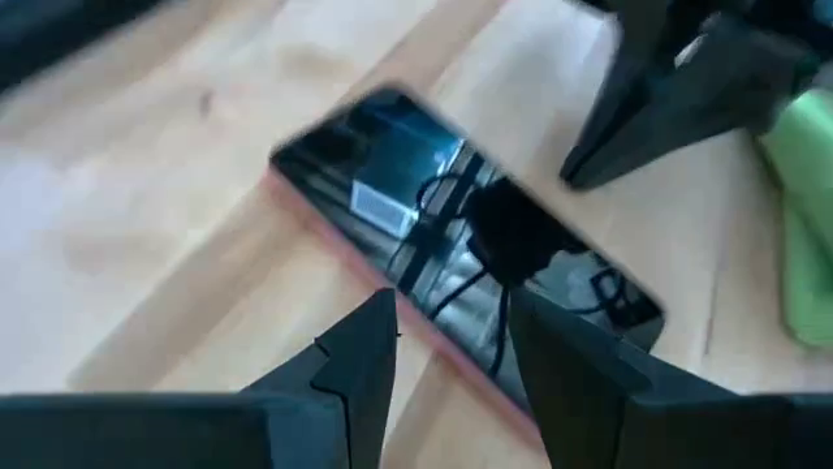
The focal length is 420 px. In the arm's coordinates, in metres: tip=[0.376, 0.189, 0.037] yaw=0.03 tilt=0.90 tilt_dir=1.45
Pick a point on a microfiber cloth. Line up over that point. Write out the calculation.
Microfiber cloth: at (797, 142)
Going straight down, the gripper lands at: (434, 347)
Gap right in the picture ≈ 0.176 m
Gap up in the picture ≈ 0.101 m
Picture right, in the arm's axes = (cos(yaw), sin(yaw)) = (cos(0.03), sin(0.03)) = (1.000, 0.030)
Picture up, in the arm's axes = (-sin(yaw), cos(yaw)) = (-0.030, 1.000)
Move = gap right · picture right + gap up · picture up = 0.176 · (1.000, 0.030) + 0.101 · (-0.030, 1.000) = (0.173, 0.106) m
New position = tip + move = (0.376, 0.189) + (0.173, 0.106) = (0.549, 0.295) m
Length of the move = √(0.173² + 0.106²) = 0.203 m
Lined up to begin with (within 0.02 m)? 0.203 ≥ 0.02, so no
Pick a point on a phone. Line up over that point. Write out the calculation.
Phone: at (388, 171)
Going straight down, the gripper lands at: (434, 347)
Gap right in the picture ≈ -0.017 m
Gap up in the picture ≈ 0.063 m
Picture right, in the arm's axes = (cos(yaw), sin(yaw)) = (cos(0.03), sin(0.03)) = (1.000, 0.030)
Picture up, in the arm's axes = (-sin(yaw), cos(yaw)) = (-0.030, 1.000)
Move = gap right · picture right + gap up · picture up = -0.017 · (1.000, 0.030) + 0.063 · (-0.030, 1.000) = (-0.019, 0.062) m
New position = tip + move = (0.376, 0.189) + (-0.019, 0.062) = (0.357, 0.251) m
Length of the move = √((-0.019)² + 0.062²) = 0.065 m
Lined up to begin with (within 0.02 m)? 0.065 ≥ 0.02, so no
